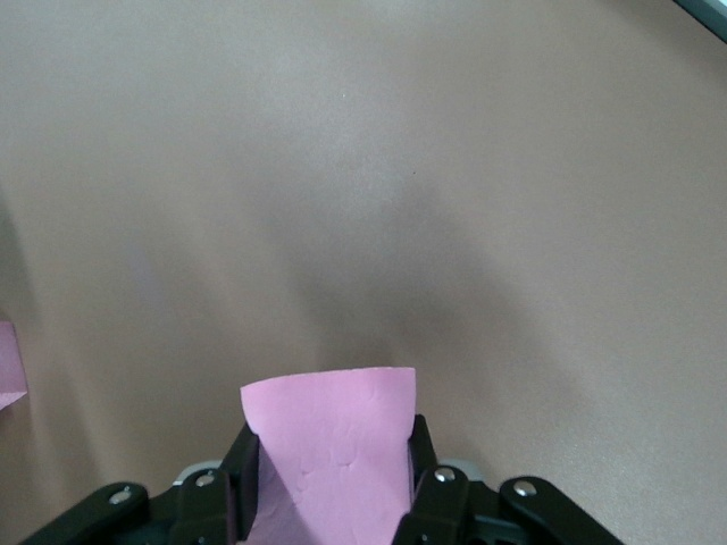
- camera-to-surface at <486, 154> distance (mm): 273
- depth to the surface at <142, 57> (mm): 378
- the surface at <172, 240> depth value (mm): 327
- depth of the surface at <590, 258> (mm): 244
